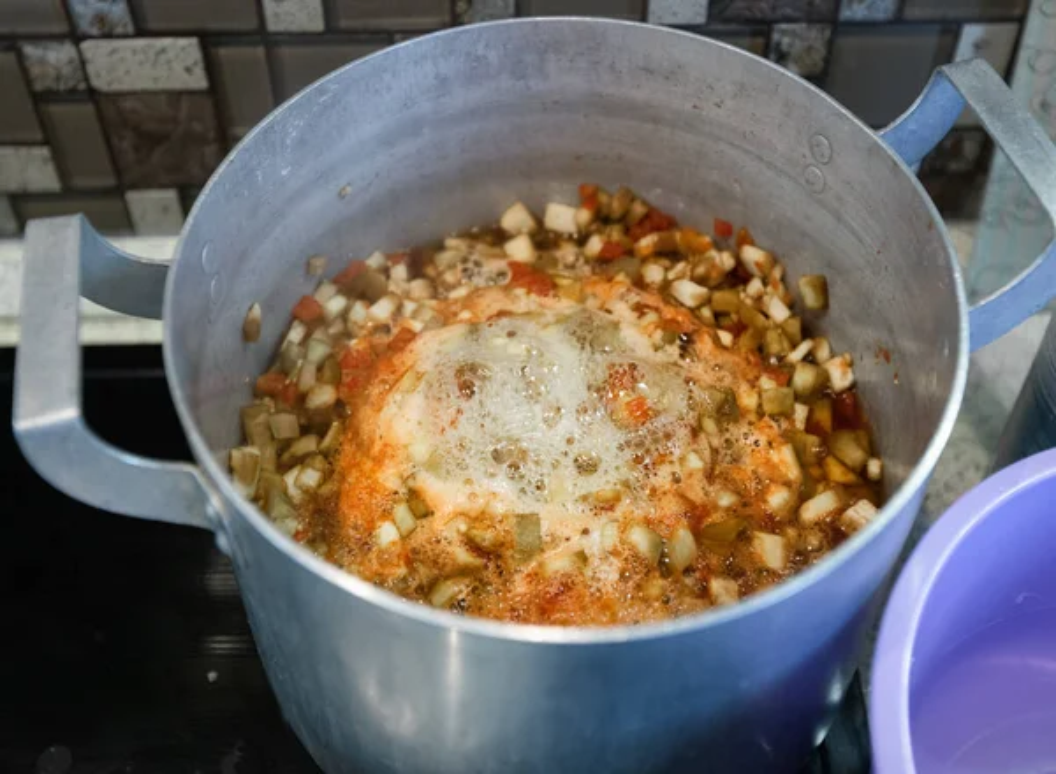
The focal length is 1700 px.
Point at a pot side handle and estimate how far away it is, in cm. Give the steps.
Pixel: (58, 373)
Endpoints: (51, 219), (125, 514)
Size in the image = sqrt((125 - 51)**2 + (514 - 219)**2) = 304 px
Actual size ~ 11.9 cm
Distance = focal length * actual size / size in the image = 1700 * 11.9 / 304 = 66.5 cm
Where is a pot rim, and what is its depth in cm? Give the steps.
Pixel: (571, 635)
Endpoints: (176, 410), (958, 410)
Size in the image = 958 - 176 = 782 px
Actual size ~ 28.1 cm
Distance = focal length * actual size / size in the image = 1700 * 28.1 / 782 = 61.1 cm
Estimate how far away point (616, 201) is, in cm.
90.3
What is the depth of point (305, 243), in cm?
84.9
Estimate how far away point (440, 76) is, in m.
0.825
